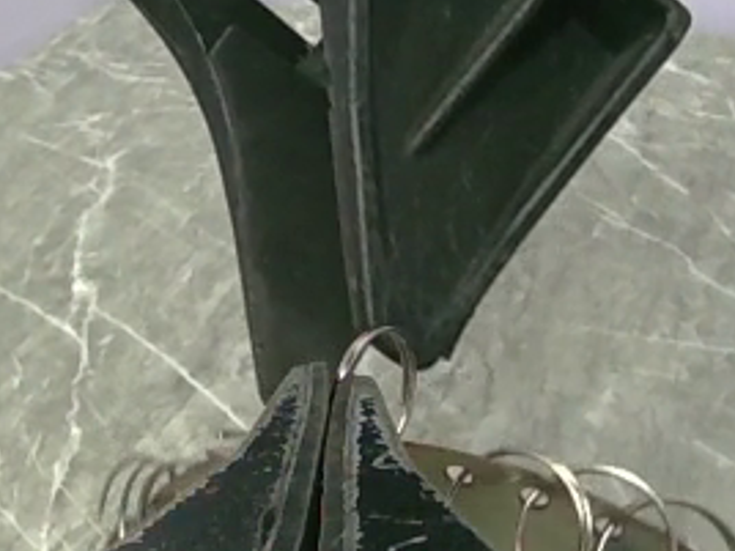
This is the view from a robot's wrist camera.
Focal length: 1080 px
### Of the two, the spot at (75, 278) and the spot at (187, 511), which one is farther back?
spot at (75, 278)

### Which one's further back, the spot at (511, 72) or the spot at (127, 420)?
spot at (127, 420)

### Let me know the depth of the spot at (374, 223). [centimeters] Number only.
17.1

